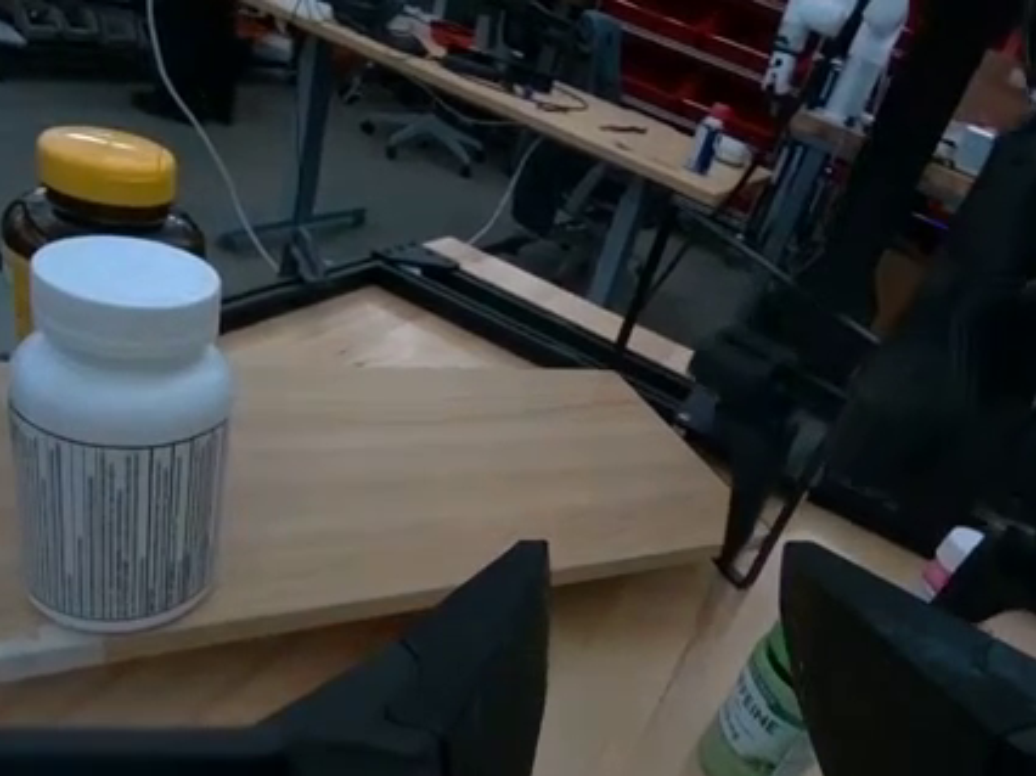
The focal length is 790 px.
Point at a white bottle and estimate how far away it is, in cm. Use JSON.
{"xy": [120, 368], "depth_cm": 23.4}
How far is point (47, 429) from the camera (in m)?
0.24
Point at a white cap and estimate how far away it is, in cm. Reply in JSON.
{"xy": [125, 293], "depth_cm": 22.8}
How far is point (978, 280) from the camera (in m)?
0.26
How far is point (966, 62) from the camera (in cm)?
47.4
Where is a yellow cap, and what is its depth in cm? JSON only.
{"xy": [103, 166], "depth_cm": 29.0}
